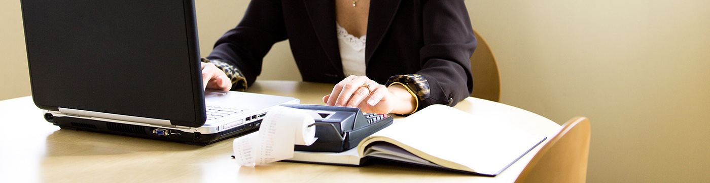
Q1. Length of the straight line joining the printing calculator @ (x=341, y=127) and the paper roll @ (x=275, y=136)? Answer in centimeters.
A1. 9.6 centimetres

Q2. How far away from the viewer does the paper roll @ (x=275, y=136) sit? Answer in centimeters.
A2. 81.7 centimetres

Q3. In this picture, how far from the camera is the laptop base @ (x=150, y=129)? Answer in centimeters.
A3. 97.0 centimetres

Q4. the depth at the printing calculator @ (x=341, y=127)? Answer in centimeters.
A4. 84.3 centimetres

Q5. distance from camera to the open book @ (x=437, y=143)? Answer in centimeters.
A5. 82.5 centimetres

